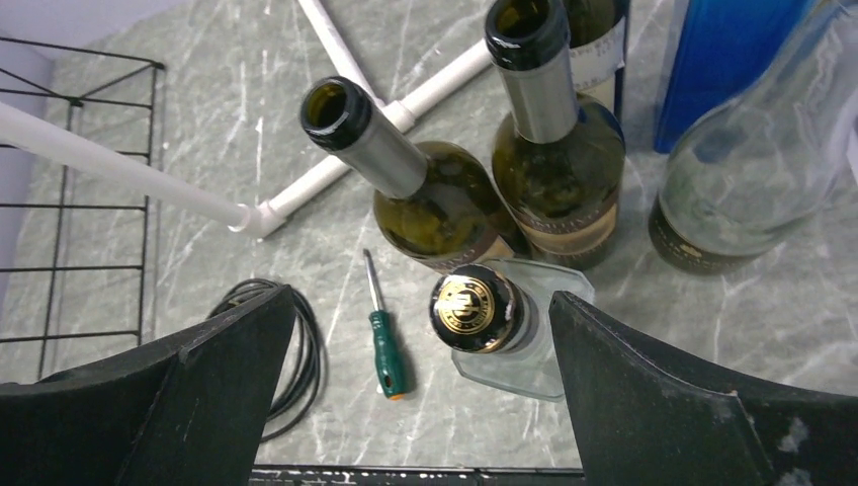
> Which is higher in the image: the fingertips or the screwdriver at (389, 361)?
the fingertips
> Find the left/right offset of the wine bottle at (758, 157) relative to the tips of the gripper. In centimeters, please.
15.9 to the right
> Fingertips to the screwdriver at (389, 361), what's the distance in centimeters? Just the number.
29.0
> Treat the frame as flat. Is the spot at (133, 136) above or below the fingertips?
above
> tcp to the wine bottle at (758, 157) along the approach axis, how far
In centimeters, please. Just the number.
8.3
